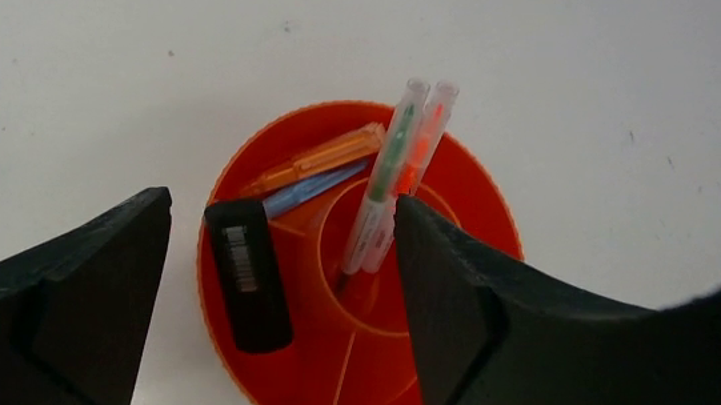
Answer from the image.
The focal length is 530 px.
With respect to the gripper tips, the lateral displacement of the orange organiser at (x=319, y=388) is 0.014 m right.
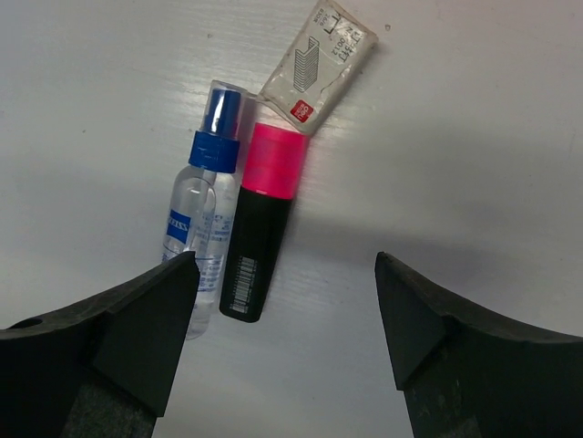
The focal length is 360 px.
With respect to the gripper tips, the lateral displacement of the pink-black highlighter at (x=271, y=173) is 0.008 m left.
